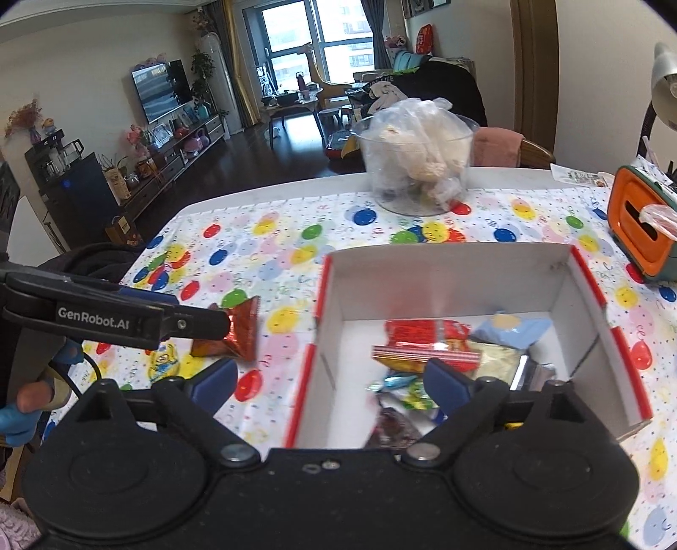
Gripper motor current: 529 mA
Quick check: how far is the snacks at (x=427, y=343) from pixel (x=591, y=317)? [cm] Roughly is fine.

18 cm

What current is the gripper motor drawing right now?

The gripper motor is drawing 529 mA.

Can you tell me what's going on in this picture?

A gripper is held over a table with a colorful balloon-patterned cover, where an open box holds several wrapped packets, with a living room in the background.

Find the depth of the snacks at (x=427, y=343). [cm] Roughly is fine.

29 cm

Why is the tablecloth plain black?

It isn't; it's white with colorful balloon-like spots.

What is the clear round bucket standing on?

The clear bucket is standing on the table with the spotted tablecloth.

between pixel (x=591, y=317) and pixel (x=215, y=206) which is further from camera

pixel (x=215, y=206)

Compare pixel (x=390, y=194) with pixel (x=537, y=268): which one is closer to the camera?

pixel (x=537, y=268)

